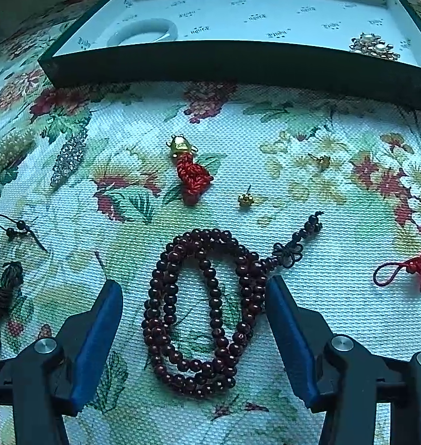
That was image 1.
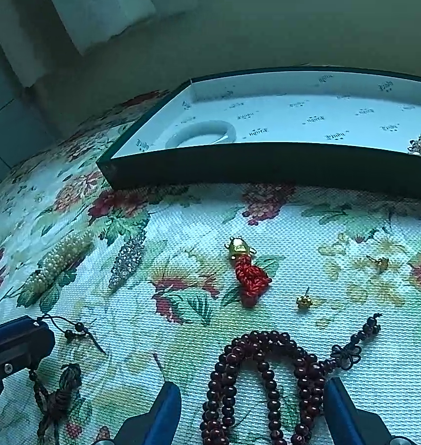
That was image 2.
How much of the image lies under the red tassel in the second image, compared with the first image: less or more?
Less.
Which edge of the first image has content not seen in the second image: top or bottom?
Bottom.
